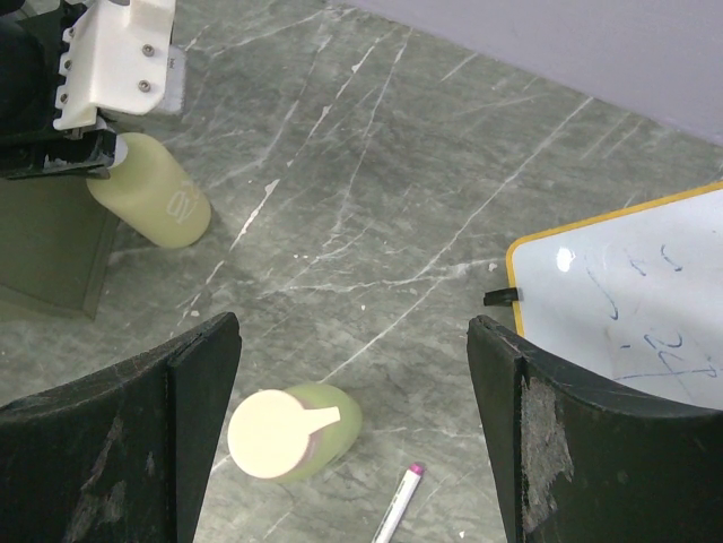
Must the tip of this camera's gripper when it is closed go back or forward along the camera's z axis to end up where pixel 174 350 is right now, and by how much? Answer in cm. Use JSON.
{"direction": "back", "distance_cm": 4.5}

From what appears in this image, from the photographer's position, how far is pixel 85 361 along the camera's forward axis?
18.02 inches

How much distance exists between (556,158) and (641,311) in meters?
0.214

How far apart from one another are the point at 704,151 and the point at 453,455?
0.435 meters

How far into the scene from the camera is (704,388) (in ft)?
1.060

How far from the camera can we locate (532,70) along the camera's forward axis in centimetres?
54.2

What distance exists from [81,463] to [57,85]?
268 millimetres

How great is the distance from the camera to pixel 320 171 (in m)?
0.515

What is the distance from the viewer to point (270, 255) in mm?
484

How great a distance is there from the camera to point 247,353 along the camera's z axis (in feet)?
1.477

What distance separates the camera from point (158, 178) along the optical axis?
39.6 centimetres

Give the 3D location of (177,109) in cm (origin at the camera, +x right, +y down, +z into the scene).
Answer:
(-10.5, -8.7, 24.2)

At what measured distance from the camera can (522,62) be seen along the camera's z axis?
0.542m

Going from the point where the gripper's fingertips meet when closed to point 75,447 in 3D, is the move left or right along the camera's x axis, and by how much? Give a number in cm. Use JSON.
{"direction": "left", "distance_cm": 3.9}

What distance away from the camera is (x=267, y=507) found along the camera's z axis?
402 mm

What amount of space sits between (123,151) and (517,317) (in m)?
0.382

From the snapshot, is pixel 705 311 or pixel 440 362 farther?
pixel 440 362

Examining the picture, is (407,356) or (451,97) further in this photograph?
(451,97)

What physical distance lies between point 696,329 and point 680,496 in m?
0.348

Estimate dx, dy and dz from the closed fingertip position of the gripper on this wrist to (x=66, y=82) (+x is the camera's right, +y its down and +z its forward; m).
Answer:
(-0.170, -0.123, 0.100)

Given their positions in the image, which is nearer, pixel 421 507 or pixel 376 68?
pixel 421 507

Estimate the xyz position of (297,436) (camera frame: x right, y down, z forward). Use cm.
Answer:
(-4.1, 9.4, 25.0)

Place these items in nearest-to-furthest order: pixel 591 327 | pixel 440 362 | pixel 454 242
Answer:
pixel 591 327 < pixel 440 362 < pixel 454 242

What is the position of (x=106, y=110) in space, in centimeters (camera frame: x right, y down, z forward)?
(-13.7, -8.2, 22.9)

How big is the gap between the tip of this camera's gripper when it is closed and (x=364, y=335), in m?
0.304

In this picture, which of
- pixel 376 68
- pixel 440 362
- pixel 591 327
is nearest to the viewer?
pixel 591 327

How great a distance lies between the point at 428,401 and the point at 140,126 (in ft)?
1.566
